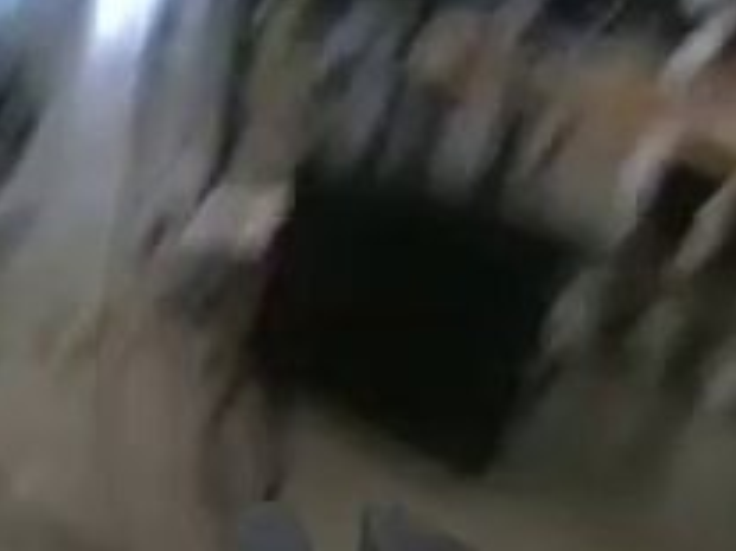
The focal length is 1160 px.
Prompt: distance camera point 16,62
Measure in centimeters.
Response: Approx. 323.3 centimeters

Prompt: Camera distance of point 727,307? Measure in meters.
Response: Approx. 2.641 meters

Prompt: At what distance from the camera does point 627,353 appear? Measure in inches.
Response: Approx. 109.1 inches

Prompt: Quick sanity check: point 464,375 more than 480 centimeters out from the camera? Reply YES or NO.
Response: NO

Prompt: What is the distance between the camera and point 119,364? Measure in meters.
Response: Approx. 2.318 meters

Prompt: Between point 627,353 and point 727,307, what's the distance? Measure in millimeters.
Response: Approx. 251 millimeters

